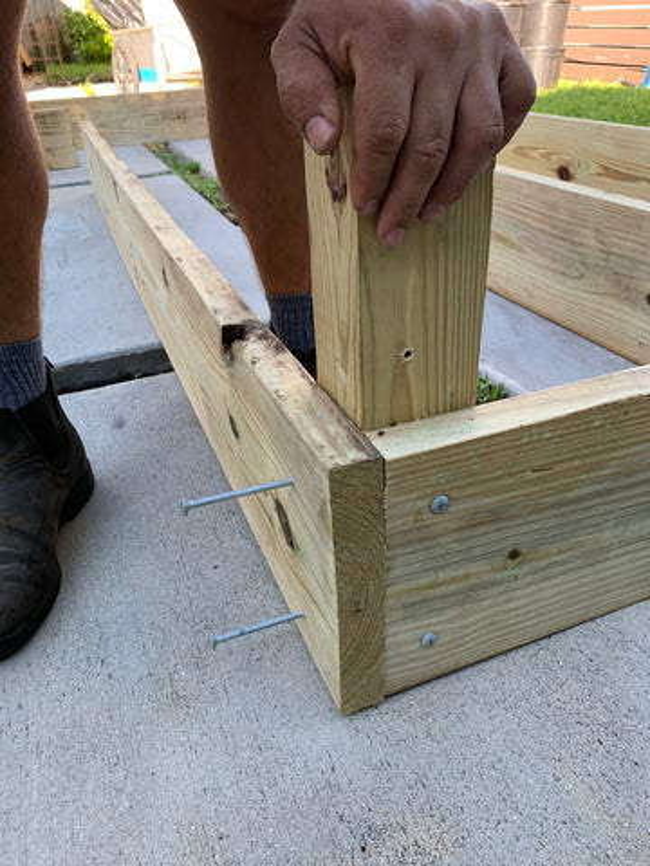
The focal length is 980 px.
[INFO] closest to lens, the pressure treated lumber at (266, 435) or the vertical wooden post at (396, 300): vertical wooden post
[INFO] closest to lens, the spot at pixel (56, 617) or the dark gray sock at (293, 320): spot at pixel (56, 617)
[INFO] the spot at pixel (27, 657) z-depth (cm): 82.5
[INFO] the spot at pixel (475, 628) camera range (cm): 75.8
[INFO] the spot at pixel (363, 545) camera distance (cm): 66.2
